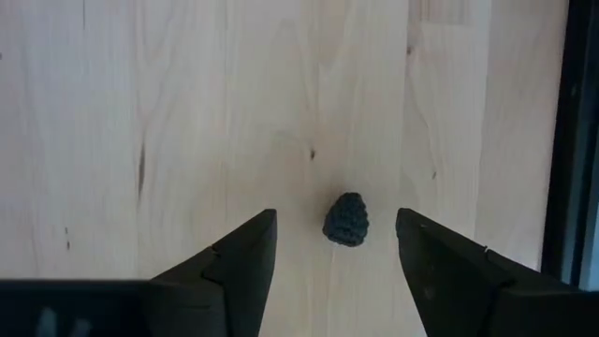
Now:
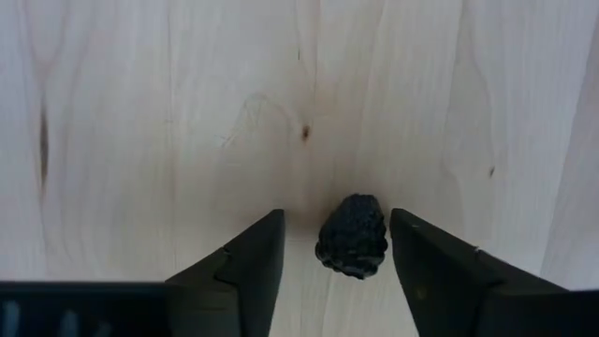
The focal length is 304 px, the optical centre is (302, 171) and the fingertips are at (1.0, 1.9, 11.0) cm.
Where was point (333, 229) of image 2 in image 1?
[333, 216]
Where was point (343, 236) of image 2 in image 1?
[340, 220]
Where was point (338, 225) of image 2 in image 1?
[336, 213]
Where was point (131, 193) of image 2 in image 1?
[197, 198]
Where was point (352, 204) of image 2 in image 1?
[345, 199]
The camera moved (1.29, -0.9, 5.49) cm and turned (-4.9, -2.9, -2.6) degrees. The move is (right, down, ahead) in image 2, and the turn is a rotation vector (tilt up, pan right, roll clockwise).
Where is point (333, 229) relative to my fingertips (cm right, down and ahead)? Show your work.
In image 1: (333, 216)
Lens distortion: small
Corrected for the turn = (333, 216) rotated by (4.9, 2.9, 2.6) degrees = (347, 192)
Disparity in y = 192 - 229 = -37 px
Pixels from centre = 192 - 171 = 21 px
Depth = (focal length × move down - pixels from centre × move ahead) / disparity = (304 × (-0.9) - 21 × 5.49) / (-37) = (-273.6 - 115.29) / (-37) = -388.89 / (-37) = 10.5 cm
Right of the camera = (x - centre x) × depth / focal length = (333 - 302) × 10.5 / 304 = 1.1 cm
Down from the camera = (y - centre y) × depth / focal length = (229 - 171) × 10.5 / 304 = 2.0 cm
Offset = (right, down, depth) - fingertips = (1.1, 2.0, 10.5) - (1.0, 1.9, 11.0) = (0.1, 0.1, -0.5) cm
Between the fingers? yes
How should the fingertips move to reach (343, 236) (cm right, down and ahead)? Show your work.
In image 1: (340, 220)
Lens distortion: small
Corrected for the turn = (340, 220) rotated by (4.9, 2.9, 2.6) degrees = (354, 196)
Disparity in y = 196 - 236 = -40 px
Pixels from centre = 196 - 171 = 25 px
Depth = (focal length × move down - pixels from centre × move ahead) / disparity = (304 × (-0.9) - 25 × 5.49) / (-40) = (-273.6 - 137.25) / (-40) = -410.85 / (-40) = 10.3 cm
Right of the camera = (x - centre x) × depth / focal length = (343 - 302) × 10.3 / 304 = 1.4 cm
Down from the camera = (y - centre y) × depth / focal length = (236 - 171) × 10.3 / 304 = 2.2 cm
Offset = (right, down, depth) - fingertips = (1.4, 2.2, 10.3) - (1.0, 1.9, 11.0) = (0.4, 0.3, -0.7) cm
Between the fingers? yes
